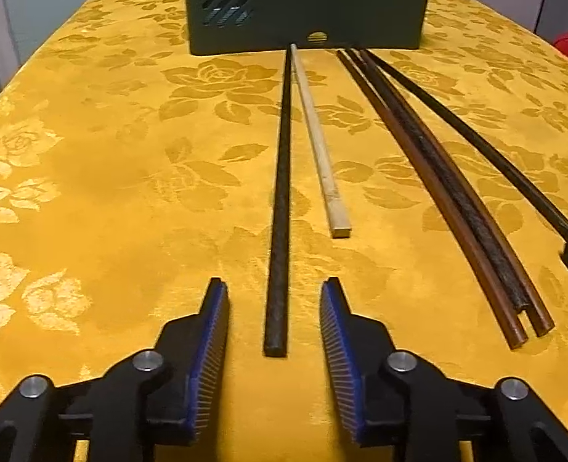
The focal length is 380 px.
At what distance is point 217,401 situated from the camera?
0.355ft

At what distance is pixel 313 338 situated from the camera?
12.5cm

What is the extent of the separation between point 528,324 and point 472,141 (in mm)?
124

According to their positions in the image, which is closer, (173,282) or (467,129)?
(173,282)

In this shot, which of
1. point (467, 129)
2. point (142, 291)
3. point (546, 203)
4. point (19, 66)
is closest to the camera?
point (142, 291)

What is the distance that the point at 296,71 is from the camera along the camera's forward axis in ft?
0.834

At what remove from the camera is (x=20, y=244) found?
141 millimetres

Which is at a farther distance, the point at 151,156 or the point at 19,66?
the point at 19,66

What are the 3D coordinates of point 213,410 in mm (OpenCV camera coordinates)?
(-21, 55, 106)

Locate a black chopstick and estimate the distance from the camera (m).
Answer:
(281, 190), 0.169 m

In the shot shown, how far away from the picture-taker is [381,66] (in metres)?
0.271

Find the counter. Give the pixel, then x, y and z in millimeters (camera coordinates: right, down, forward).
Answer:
(55, 190), at (-114, -18, 165)

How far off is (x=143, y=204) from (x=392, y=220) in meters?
0.111

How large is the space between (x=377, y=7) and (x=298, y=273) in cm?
24.8

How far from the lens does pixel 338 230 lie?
0.153 m

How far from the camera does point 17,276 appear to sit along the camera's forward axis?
0.130m

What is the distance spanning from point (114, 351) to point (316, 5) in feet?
0.899

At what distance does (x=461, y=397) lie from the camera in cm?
6.8

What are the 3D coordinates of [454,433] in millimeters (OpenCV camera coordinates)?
(31, 37, 56)
